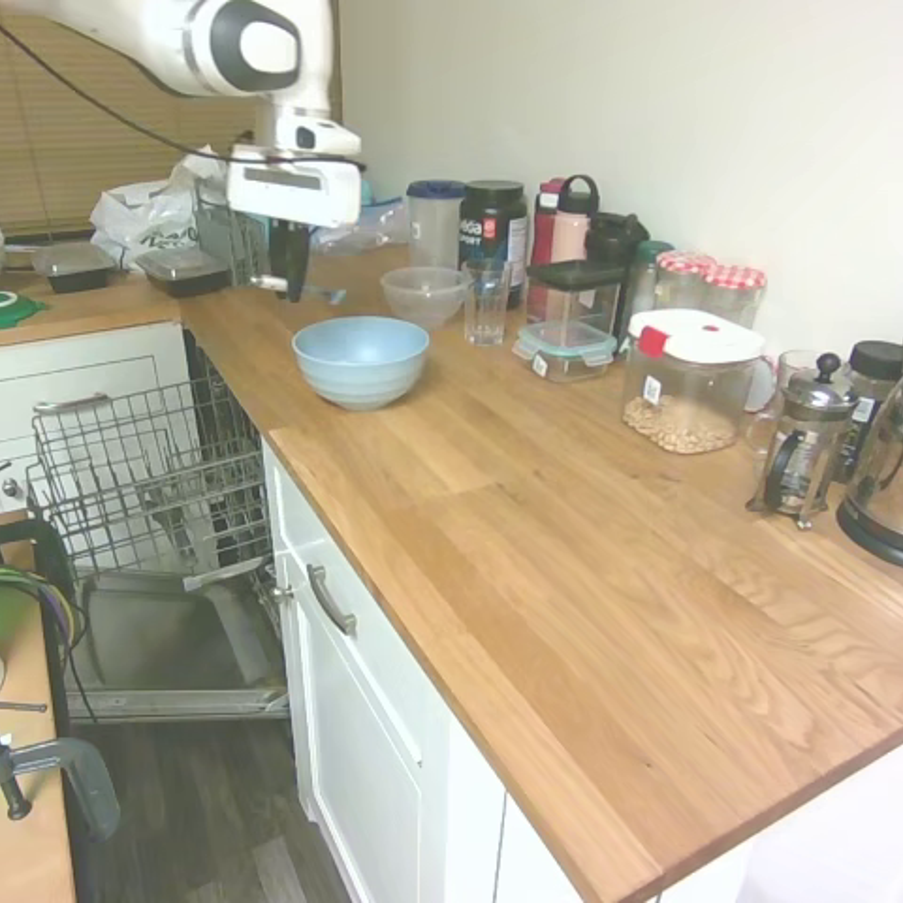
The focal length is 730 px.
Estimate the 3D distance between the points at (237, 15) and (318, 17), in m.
0.11
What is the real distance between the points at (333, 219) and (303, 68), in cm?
16.2
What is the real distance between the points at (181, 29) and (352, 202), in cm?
24.3
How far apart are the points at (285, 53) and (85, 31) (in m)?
0.20
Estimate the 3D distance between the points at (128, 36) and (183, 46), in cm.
6.3
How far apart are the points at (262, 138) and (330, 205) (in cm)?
11.4
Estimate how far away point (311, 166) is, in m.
0.83
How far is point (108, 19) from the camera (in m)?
0.74
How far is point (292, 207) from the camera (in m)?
0.88
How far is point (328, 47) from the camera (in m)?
0.82
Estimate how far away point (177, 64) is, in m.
0.78
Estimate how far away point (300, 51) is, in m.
0.78
